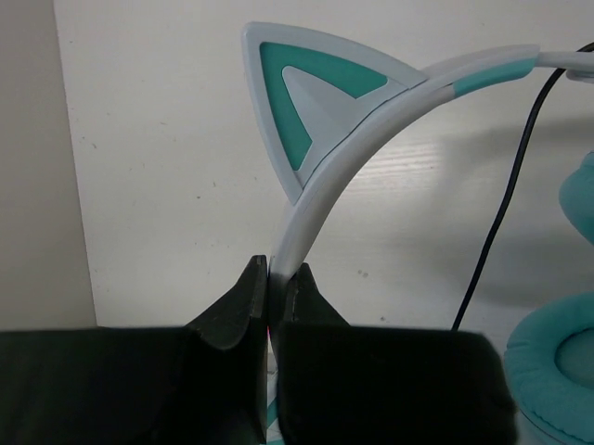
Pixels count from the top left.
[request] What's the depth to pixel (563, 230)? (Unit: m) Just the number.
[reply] 0.235
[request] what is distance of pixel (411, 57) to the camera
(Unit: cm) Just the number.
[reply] 26.8
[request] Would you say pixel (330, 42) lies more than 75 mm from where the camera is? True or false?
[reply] True
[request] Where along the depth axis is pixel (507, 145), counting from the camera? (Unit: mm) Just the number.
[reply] 245
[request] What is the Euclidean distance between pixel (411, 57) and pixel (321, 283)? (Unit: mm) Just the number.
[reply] 195
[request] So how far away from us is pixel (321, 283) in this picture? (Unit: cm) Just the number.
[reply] 32.4
